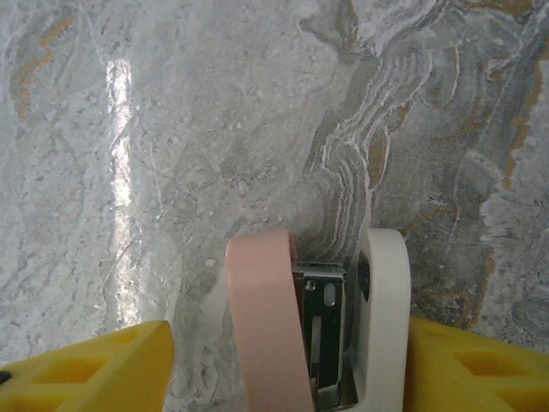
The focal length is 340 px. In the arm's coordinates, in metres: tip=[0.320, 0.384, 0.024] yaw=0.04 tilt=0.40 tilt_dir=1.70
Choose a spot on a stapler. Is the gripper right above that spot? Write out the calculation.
Stapler: at (313, 318)
Where the gripper would land: (279, 333)
Offset right in the picture ≈ 0.009 m
Offset up in the picture ≈ 0.011 m
Picture right, in the arm's axes = (cos(yaw), sin(yaw)) = (cos(0.04), sin(0.04)) = (0.999, 0.040)
Picture up, in the arm's axes = (-sin(yaw), cos(yaw)) = (-0.040, 0.999)
Move = offset right · picture right + offset up · picture up = 0.009 · (0.999, 0.040) + 0.011 · (-0.040, 0.999) = (0.009, 0.011) m
New position = tip + move = (0.320, 0.384) + (0.009, 0.011) = (0.329, 0.395) m
Distance to move = √(0.009² + 0.011²) = 0.014 m
Lined up (within 0.02 m)? 0.014 < 0.02, so yes
